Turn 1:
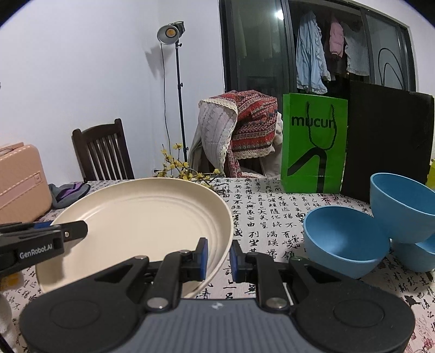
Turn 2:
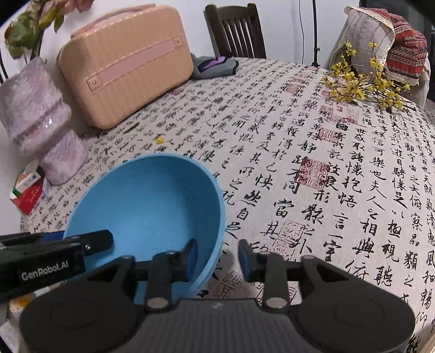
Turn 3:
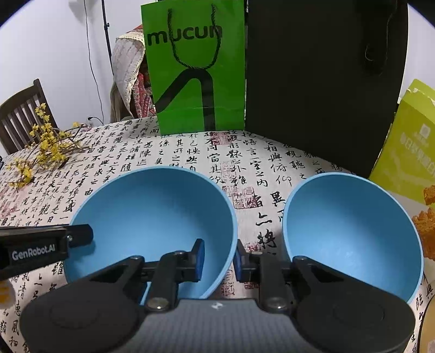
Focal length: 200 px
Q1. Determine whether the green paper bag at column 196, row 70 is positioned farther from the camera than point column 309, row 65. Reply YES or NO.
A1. YES

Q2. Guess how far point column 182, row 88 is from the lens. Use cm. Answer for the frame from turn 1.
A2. 157.8cm

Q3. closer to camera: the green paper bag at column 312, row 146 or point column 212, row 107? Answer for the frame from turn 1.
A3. The green paper bag at column 312, row 146

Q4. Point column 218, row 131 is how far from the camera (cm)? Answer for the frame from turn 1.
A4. 97.7cm

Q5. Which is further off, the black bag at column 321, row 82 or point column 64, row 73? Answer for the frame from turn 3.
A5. Point column 64, row 73

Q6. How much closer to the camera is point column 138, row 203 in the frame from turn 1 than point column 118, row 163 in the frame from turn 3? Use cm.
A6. 12.1cm

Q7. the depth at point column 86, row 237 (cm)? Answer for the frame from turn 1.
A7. 16.9cm

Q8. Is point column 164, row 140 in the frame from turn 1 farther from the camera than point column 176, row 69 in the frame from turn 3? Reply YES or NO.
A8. YES

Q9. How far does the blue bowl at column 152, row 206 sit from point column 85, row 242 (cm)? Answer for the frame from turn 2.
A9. 8.3cm

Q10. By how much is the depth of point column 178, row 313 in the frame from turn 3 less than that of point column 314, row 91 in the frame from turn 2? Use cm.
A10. 32.2cm

